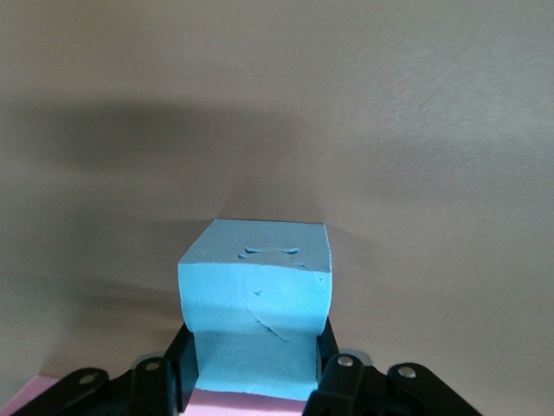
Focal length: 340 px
<question>What's the length of the vector from the blue block seen at (257,303) to the point at (416,139)?
A: 7.9 cm
B: 11.2 cm
C: 16.0 cm
D: 22.8 cm</question>
<answer>B</answer>
<question>For this image, is the point at (335,76) less than 7 cm away from the camera?
A: Yes
B: No</question>
<answer>B</answer>
<question>Is the separation between the blue block seen at (257,303) and the camera under 17 cm?
A: Yes
B: No</question>
<answer>A</answer>
<question>Does the point at (26,48) appear deeper in the image than the point at (175,340)?
A: Yes
B: No</question>
<answer>A</answer>
